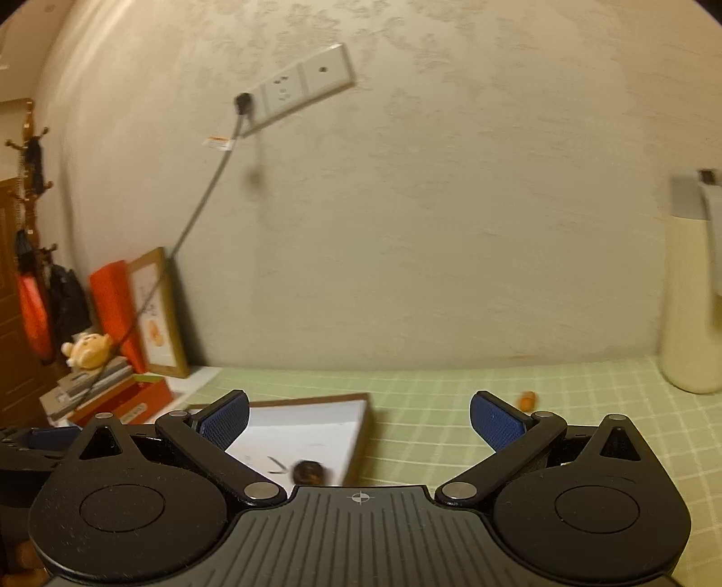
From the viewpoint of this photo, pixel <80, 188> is 38.8 inches away.
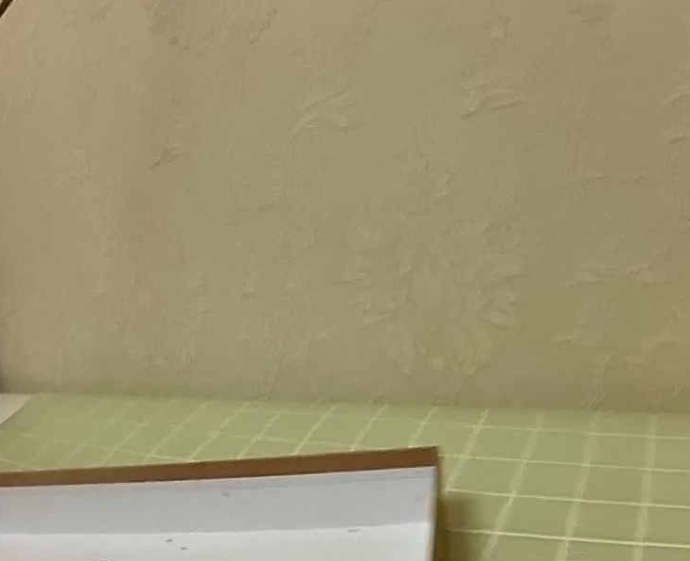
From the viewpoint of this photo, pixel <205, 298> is 22.9 inches away.
